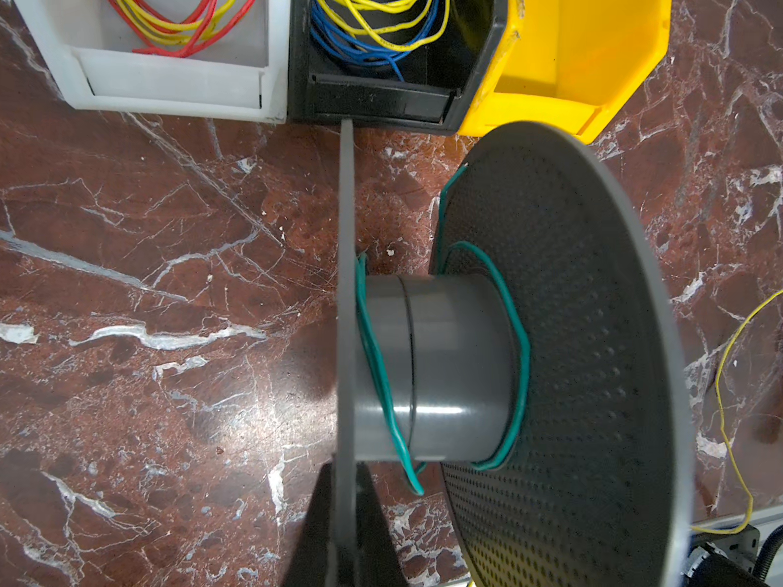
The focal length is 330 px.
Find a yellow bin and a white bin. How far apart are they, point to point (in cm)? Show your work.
Yellow bin: at (577, 54), depth ≈ 26.7 cm
White bin: at (228, 83), depth ≈ 19.3 cm
Gap across the image ≈ 26.3 cm
Depth gap = 26.7 - 19.3 = 7.4 cm
Distance = sqrt(gap across the image^2 + depth gap^2) = sqrt(26.3^2 + 7.4^2) = 27.3 cm
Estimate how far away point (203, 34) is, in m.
0.21
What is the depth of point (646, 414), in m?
0.07
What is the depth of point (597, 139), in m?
0.30
